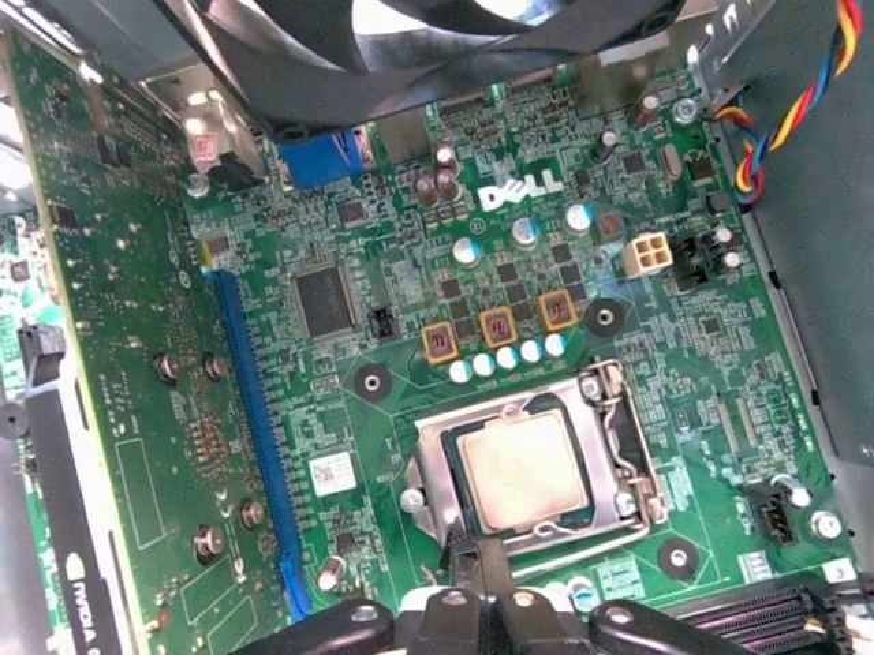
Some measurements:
Prompt: How wide is the cpu, for grasping purposes? Reply in plain English.
Response: That'd be about 3.2 cm.

Prompt: What's the distance from my viewpoint to the cpu? Reply in plain English.
Response: Somewhere near 16.1 cm.

